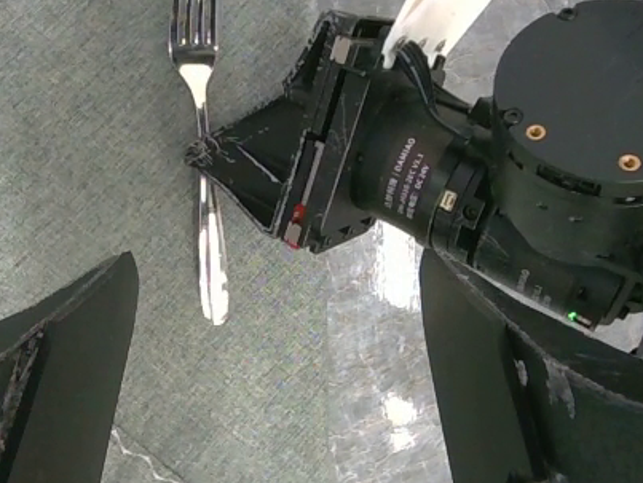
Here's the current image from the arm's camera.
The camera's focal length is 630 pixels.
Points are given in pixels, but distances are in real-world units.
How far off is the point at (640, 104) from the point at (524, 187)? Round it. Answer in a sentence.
Between the point at (524, 187) and the point at (640, 104), the distance is 3 centimetres.
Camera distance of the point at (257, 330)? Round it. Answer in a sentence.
From the viewpoint of this photo, the point at (257, 330) is 36 centimetres away.
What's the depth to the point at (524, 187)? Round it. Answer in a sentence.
The point at (524, 187) is at a depth of 17 centimetres.
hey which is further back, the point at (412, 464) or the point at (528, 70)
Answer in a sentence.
When the point at (412, 464) and the point at (528, 70) are compared by camera distance, the farther is the point at (412, 464).
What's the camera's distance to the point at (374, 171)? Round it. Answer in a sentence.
Measured from the camera, the point at (374, 171) is 24 centimetres away.
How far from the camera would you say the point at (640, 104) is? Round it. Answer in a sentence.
Judging by eye, the point at (640, 104) is 15 centimetres from the camera.
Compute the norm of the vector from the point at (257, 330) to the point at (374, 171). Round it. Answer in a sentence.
The point at (257, 330) and the point at (374, 171) sit about 15 centimetres from each other.
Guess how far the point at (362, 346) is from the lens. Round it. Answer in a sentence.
Seen from the camera, the point at (362, 346) lies at a depth of 40 centimetres.
